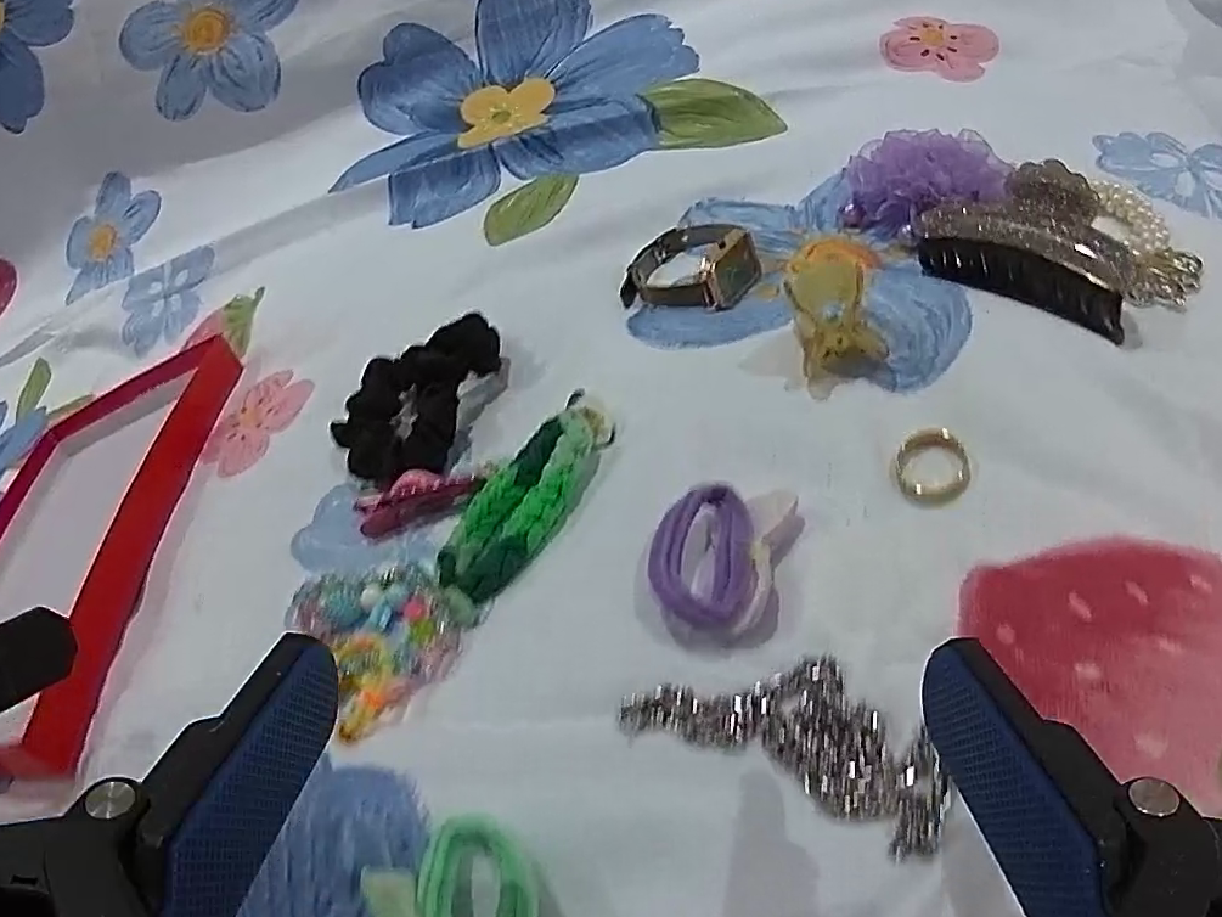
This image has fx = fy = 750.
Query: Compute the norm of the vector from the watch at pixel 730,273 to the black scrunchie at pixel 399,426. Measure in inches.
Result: approximately 6.0in
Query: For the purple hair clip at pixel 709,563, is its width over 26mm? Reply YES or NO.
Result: YES
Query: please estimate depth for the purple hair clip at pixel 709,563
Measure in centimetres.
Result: approximately 20.7cm
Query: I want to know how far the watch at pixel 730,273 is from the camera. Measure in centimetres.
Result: approximately 30.7cm
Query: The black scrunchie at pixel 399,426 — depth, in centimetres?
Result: approximately 30.0cm
